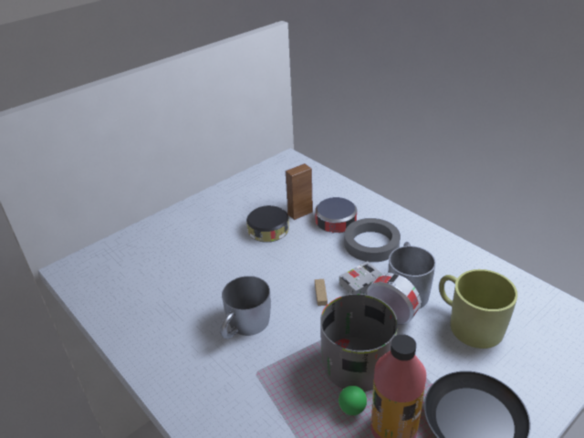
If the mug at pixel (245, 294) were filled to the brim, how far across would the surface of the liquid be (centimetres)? 8
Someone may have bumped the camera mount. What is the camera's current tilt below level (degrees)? 37
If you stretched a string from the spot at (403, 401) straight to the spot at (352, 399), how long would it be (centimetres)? 10
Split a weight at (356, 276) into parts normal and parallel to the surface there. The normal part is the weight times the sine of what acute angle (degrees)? 90
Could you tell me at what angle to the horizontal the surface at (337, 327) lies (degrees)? 87
